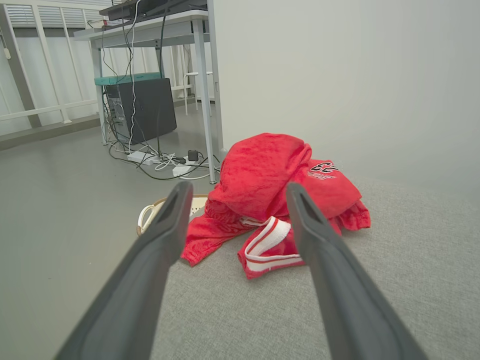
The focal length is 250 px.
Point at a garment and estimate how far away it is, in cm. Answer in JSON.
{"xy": [268, 161], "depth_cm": 27.0}
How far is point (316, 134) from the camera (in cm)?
79.2
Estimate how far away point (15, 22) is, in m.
1.83
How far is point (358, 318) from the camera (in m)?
0.05
